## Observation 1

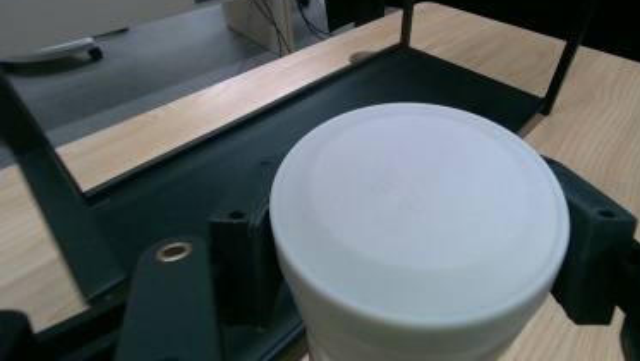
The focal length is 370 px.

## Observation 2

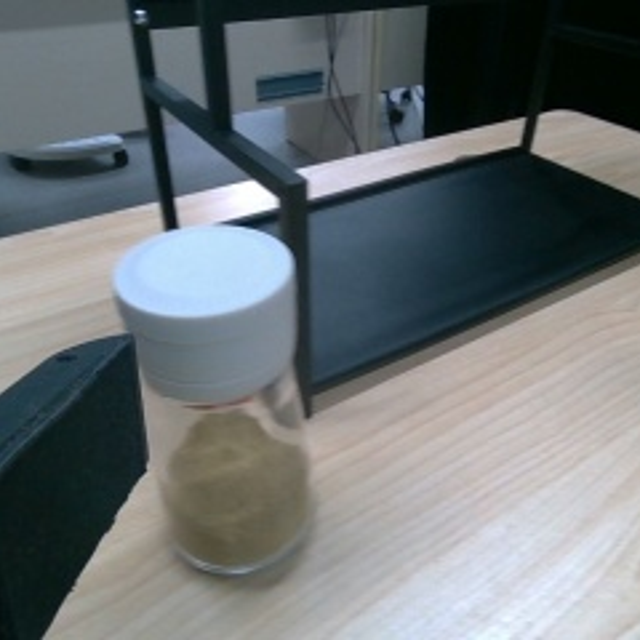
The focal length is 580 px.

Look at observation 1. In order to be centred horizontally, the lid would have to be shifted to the left.
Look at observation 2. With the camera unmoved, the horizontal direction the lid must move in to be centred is right.
